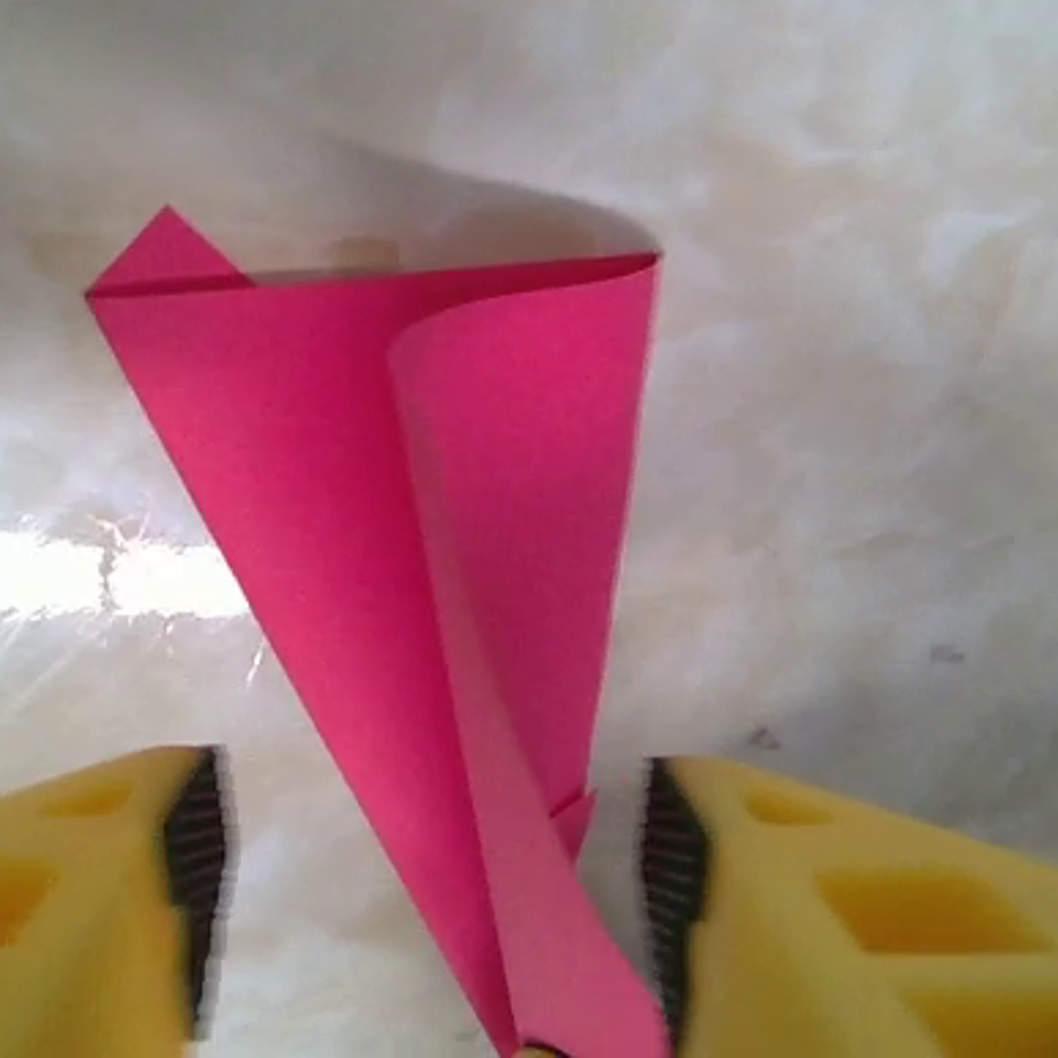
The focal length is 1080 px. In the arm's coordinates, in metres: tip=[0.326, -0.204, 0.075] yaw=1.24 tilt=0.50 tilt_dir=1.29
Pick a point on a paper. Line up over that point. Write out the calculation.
Paper: pixel (400, 449)
Going straight down, the gripper lands at: (222, 509)
Gap right in the picture: about 0.024 m
Gap up in the picture: about 0.005 m
Picture right, in the arm's axes = (cos(yaw), sin(yaw)) = (cos(1.24), sin(1.24)) = (0.325, 0.946)
Picture up, in the arm's axes = (-sin(yaw), cos(yaw)) = (-0.946, 0.325)
Move = gap right * picture right + gap up * picture up = 0.024 * (0.325, 0.946) + 0.005 * (-0.946, 0.325) = (0.003, 0.024) m
Target = tip + move = (0.326, -0.204) + (0.003, 0.024) = (0.329, -0.180) m
Distance to move = sqrt(0.003^2 + 0.024^2) = 0.024 m
Lined up already (within 0.02 m)? 0.024 >= 0.02, so no
